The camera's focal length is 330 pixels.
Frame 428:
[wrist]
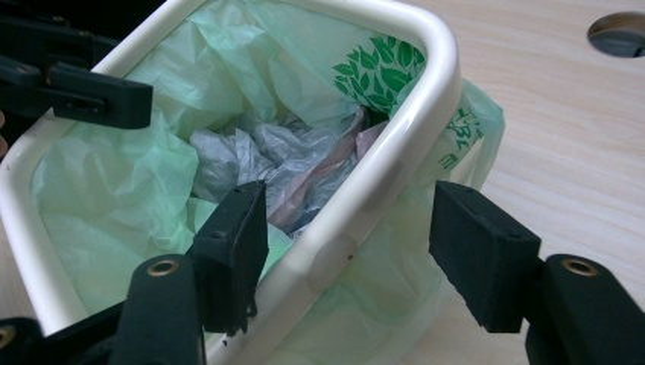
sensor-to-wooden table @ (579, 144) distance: 0.223 m.
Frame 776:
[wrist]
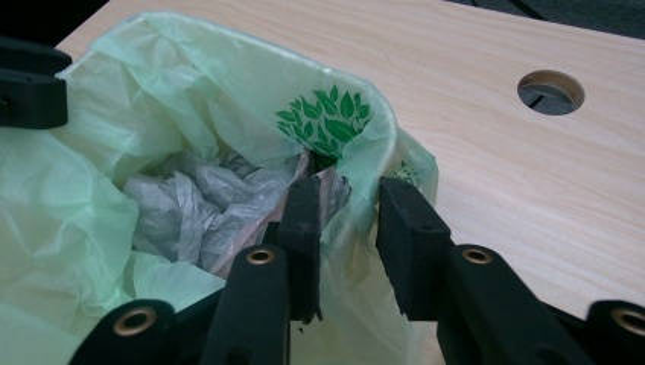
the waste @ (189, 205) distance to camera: 0.179 m.
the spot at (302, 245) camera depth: 0.074 m.
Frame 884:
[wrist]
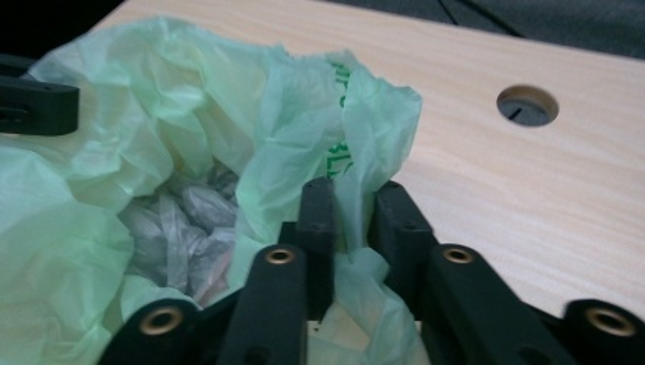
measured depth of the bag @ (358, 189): 0.098 m.
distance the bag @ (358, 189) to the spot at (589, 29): 1.504 m.
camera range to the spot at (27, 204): 0.125 m.
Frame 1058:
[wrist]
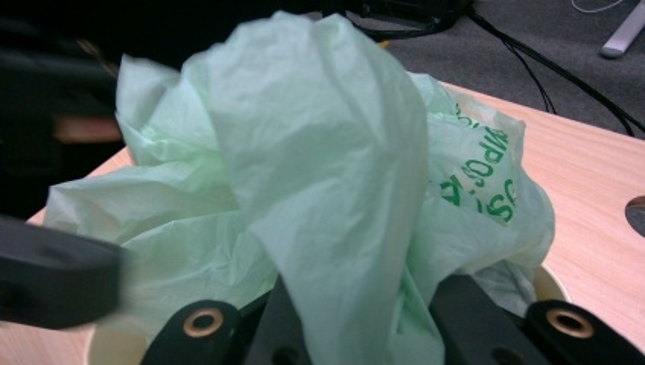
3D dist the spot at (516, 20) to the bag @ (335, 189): 1.846 m.
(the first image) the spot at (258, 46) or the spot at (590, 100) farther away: The spot at (590, 100).
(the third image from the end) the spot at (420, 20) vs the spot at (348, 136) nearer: The spot at (348, 136).
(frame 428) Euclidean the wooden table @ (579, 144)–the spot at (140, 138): 0.275 m.
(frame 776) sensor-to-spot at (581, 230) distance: 0.223 m.
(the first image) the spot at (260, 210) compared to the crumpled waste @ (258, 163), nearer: The spot at (260, 210).
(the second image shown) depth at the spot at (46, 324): 0.153 m.
